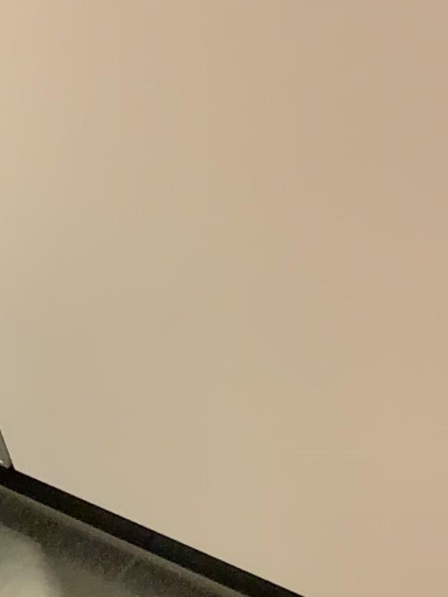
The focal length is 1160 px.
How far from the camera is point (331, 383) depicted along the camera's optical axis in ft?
3.47

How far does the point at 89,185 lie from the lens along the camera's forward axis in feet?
3.51

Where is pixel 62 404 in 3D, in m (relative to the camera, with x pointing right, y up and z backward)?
(-0.19, -0.12, -1.34)

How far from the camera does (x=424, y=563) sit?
3.78ft

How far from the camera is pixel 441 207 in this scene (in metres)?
0.87

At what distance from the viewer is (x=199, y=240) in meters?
1.04

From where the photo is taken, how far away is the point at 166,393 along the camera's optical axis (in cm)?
121

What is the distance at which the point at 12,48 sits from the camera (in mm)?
1005

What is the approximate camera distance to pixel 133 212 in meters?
1.06

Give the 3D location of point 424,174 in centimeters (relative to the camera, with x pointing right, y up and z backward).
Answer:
(14, 9, -86)

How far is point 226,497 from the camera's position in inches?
50.4
